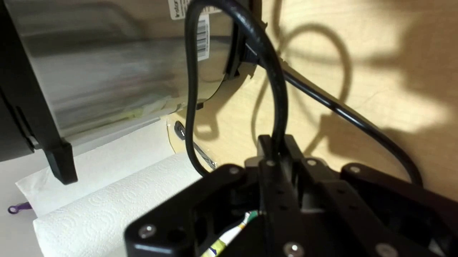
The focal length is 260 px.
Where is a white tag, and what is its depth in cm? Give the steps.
Pixel: (202, 42)
Edge pixels: (203, 14), (203, 59)
Span in the image = 59 - 14 = 45 px
Real span ≈ 3.9 cm
Distance from the camera = focal length * real span / span in the image = 260 * 3.9 / 45 = 22.5 cm
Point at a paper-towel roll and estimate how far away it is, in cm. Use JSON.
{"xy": [78, 230], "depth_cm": 40.4}
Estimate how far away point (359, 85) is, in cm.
22.3
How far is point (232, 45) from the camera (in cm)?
26.0
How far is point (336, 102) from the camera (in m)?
0.232
